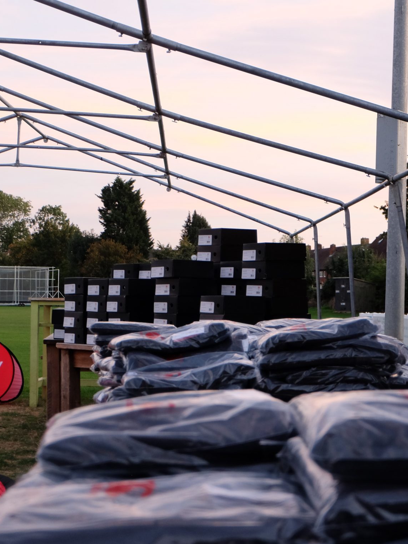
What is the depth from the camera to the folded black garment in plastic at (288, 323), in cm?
293.9
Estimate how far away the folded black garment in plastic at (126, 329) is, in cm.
289.3
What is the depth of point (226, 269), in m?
6.47
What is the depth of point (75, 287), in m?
6.93
